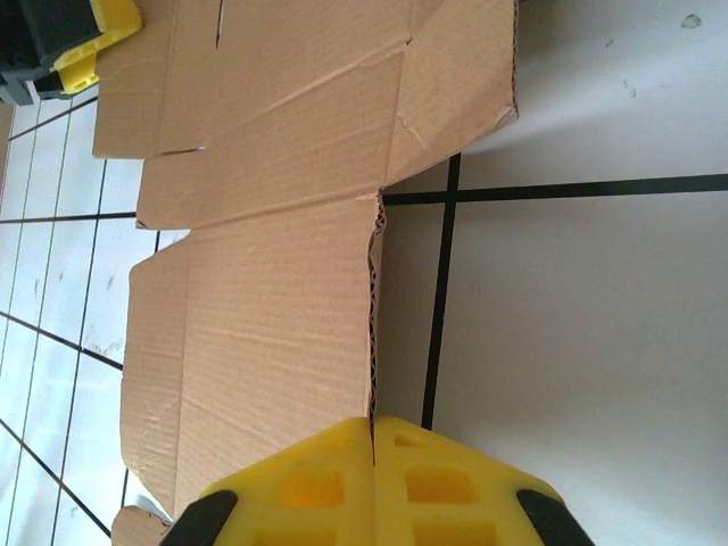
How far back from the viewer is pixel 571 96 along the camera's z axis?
0.128 m

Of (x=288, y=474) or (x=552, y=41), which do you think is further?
(x=552, y=41)

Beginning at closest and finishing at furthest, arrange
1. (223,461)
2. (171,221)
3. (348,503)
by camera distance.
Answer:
(348,503), (223,461), (171,221)

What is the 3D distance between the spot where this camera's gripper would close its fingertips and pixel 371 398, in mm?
43

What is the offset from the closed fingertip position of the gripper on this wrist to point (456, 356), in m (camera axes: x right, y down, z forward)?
(0.027, -0.009, 0.049)

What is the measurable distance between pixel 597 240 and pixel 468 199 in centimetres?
4.2

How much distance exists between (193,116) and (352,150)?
12.9 centimetres

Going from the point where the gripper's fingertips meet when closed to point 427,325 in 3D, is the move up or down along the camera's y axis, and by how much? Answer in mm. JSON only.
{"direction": "up", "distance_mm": 18}

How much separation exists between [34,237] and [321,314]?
41.6 centimetres

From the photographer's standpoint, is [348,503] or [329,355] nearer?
[348,503]

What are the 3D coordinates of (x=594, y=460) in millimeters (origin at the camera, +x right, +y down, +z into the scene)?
(59, 47, 115)

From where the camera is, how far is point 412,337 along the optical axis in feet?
0.503

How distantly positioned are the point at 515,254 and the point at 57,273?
0.396 meters

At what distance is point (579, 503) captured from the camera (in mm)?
116

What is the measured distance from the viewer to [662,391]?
4.23 inches

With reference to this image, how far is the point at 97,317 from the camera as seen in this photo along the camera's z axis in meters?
0.320

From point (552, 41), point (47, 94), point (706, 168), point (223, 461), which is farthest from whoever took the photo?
point (47, 94)

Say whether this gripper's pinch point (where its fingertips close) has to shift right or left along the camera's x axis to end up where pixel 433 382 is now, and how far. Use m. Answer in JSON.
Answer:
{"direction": "right", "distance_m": 0.021}

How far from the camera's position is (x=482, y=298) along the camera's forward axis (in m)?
0.139

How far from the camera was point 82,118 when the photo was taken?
0.384 m

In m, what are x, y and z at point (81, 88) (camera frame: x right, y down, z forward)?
(-0.197, -0.132, 0.311)

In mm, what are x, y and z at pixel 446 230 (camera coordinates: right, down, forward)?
(27, -16, 149)

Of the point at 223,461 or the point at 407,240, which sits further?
the point at 223,461

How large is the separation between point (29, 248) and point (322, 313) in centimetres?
42.8

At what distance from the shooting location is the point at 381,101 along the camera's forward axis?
151 millimetres

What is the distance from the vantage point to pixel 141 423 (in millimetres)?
242
